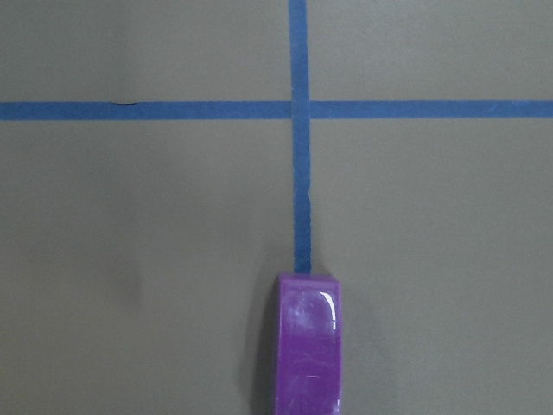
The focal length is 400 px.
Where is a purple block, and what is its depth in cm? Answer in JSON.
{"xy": [309, 311], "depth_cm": 19.7}
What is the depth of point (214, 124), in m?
0.221
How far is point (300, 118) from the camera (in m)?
0.223
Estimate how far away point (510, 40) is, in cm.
22.9
